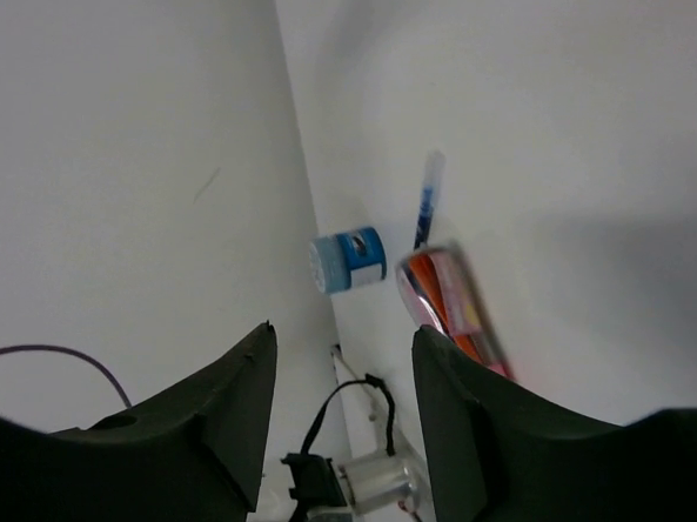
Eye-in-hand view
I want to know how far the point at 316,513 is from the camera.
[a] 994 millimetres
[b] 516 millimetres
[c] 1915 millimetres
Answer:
b
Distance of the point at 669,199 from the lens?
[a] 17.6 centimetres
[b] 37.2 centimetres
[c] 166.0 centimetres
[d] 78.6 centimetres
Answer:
a
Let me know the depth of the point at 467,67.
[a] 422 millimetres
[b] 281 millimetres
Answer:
b
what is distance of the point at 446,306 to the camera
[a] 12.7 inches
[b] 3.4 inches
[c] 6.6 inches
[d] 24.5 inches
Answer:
a
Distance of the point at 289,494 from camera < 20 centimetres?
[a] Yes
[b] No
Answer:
b
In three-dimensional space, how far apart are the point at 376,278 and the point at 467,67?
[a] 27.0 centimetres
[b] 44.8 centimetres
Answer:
a
